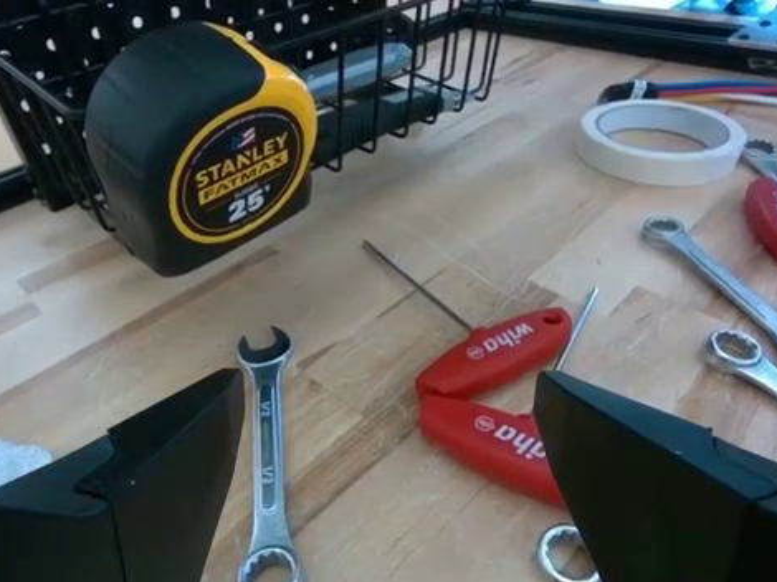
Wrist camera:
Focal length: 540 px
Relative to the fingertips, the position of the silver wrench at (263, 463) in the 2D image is lower.
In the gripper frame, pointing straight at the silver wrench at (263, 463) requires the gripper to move down.
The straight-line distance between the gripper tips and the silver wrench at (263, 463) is 11.6cm.
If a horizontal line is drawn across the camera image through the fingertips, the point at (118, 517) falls below it.
